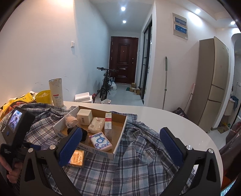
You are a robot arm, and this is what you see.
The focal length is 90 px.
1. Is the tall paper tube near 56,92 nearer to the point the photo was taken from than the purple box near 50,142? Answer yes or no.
no
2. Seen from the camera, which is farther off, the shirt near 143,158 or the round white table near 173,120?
The round white table is the more distant one.
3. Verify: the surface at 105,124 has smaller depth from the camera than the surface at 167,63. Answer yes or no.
yes
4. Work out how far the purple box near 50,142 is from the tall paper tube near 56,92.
approx 292 millimetres
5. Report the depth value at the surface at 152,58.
1415 millimetres or so.
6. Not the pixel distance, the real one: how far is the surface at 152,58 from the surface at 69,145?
Around 1665 millimetres.
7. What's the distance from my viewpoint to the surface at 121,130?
Maybe 347 millimetres.
